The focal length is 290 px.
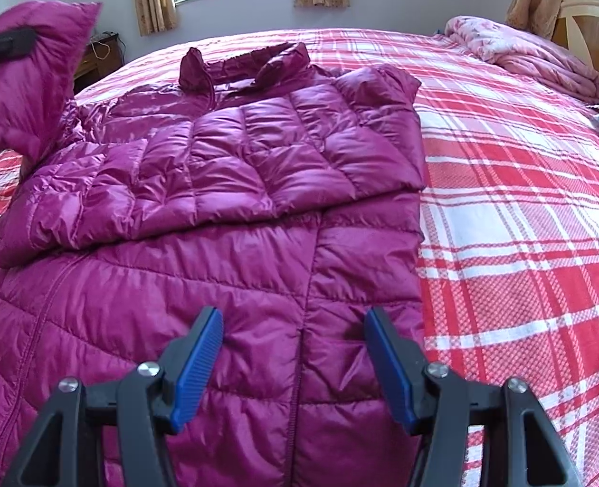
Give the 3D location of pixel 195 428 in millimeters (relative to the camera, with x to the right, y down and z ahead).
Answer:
(-39, 71, 91)

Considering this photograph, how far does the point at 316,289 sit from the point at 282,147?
0.372 ft

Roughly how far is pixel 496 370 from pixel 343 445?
2.96 inches

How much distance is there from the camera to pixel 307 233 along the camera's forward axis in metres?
0.155

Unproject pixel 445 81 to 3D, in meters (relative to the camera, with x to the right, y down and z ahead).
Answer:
(0.251, -0.273, 0.400)

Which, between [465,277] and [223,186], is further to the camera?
[223,186]

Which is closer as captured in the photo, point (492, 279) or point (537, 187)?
point (492, 279)

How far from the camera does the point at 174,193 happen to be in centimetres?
18.0

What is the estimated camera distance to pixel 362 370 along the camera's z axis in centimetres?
10.3

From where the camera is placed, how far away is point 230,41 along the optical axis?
0.883m

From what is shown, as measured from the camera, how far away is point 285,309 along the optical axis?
0.124 m

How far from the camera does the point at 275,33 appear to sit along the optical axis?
3.064ft

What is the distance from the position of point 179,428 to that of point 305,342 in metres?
0.064

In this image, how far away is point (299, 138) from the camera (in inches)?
8.13

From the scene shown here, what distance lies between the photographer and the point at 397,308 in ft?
0.400

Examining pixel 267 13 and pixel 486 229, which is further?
pixel 267 13

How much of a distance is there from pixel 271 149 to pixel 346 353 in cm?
14.7

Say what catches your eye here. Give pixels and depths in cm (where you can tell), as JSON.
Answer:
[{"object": "magenta quilted puffer jacket", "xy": [213, 256], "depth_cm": 14.2}, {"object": "red plaid bed", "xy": [537, 209], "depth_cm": 17.4}, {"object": "raised sleeve", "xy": [23, 71]}]
